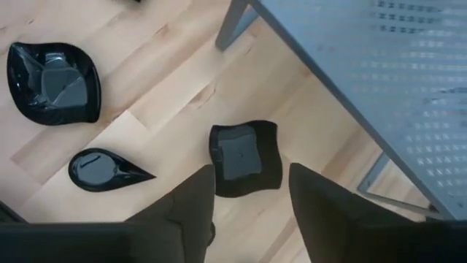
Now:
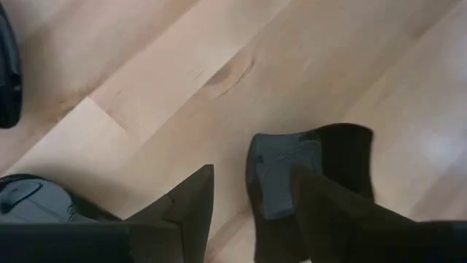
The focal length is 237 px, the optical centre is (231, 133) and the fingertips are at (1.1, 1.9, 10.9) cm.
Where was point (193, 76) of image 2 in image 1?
[182, 98]
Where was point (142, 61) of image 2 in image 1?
[155, 91]
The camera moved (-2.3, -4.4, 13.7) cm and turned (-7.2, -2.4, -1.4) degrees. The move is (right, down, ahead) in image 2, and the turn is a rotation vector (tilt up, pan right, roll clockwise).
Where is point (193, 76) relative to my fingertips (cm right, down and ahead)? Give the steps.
Match in image 1: (182, 98)
Lens distortion: small, but there's too little parallax to triangulate reliably
Depth ≈ 16.1 cm
Right of the camera = (x - centre x) × depth / focal length = (193 - 231) × 16.1 / 237 = -2.6 cm
Down from the camera = (y - centre y) × depth / focal length = (76 - 133) × 16.1 / 237 = -3.9 cm
From the fingertips = (right, down, depth) - fingertips = (-2.6, -3.9, 16.1) - (1.1, 1.9, 10.9) = (-3.7, -5.8, 5.2) cm
If I closed now, would that point be between the fingertips? no
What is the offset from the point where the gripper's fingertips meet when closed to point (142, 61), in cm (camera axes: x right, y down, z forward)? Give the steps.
Match in image 1: (155, 91)
Lens distortion: small
Corrected for the turn = (155, 91) rotated by (7.2, 2.4, 1.4) degrees = (165, 58)
Disparity in x = 165 - 142 = 23 px
Pixels from centre = 165 - 231 = -66 px
Depth = (focal length × move right - pixels from centre × move ahead) / disparity = (237 × (-2.3) - (-66) × 13.7) / 23 = (-545.1 - (-904.2)) / 23 = 359.1 / 23 = 15.6 cm
Right of the camera = (x - centre x) × depth / focal length = (142 - 231) × 15.6 / 237 = -5.9 cm
Down from the camera = (y - centre y) × depth / focal length = (61 - 133) × 15.6 / 237 = -4.7 cm
From the fingertips = (right, down, depth) - fingertips = (-5.9, -4.7, 15.6) - (1.1, 1.9, 10.9) = (-7.0, -6.6, 4.7) cm
If I closed now, would that point be between the fingertips? no
